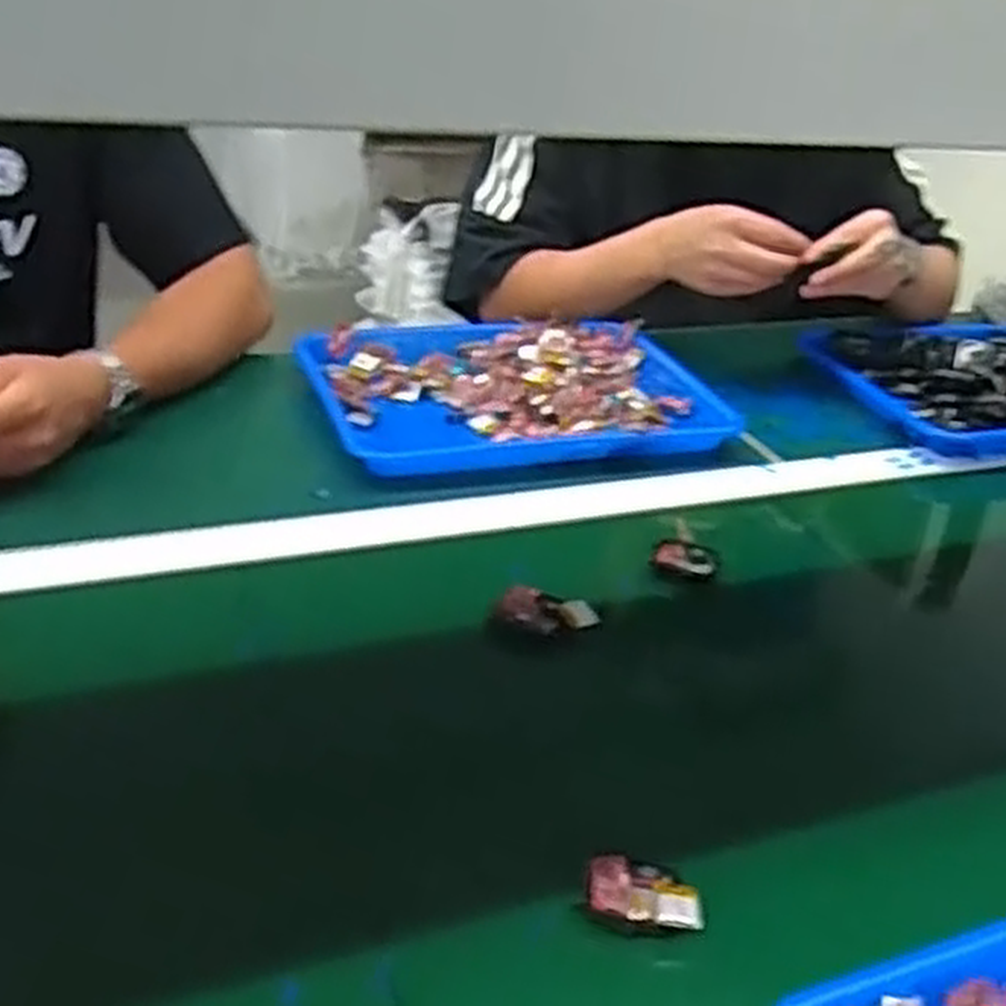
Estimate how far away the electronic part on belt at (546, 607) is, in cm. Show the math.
Opposite edges: (498, 601), (596, 627)
Actual size ≈ 6.3 cm
Size in pixels = √((596 − 498)² + (627 − 601)²) = 101 px
Focal length ≈ 1150 px
Distance from the camera = focal length × actual size / size in pixels = 1150 × 6.3 / 101 = 71.7 cm
